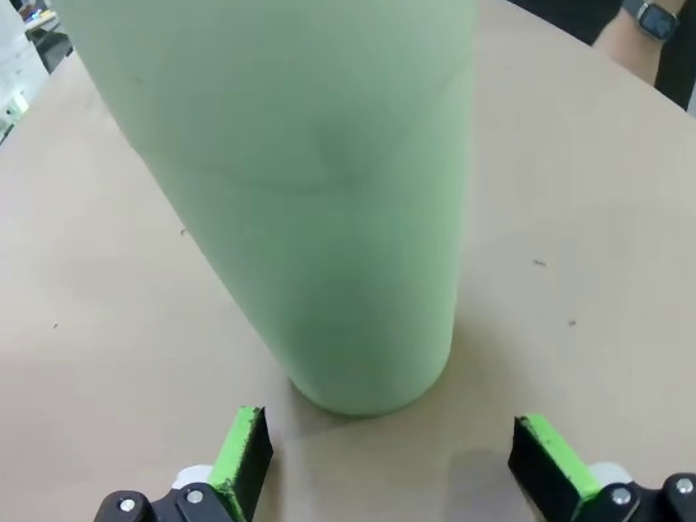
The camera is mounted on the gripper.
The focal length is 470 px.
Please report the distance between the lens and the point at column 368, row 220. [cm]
9.0 cm.

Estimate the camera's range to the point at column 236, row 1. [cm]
5.3 cm.

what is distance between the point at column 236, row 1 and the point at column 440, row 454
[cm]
14.6 cm.

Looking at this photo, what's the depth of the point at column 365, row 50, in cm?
6.4 cm.

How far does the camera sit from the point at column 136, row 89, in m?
0.067 m.

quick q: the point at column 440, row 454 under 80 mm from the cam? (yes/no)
No.

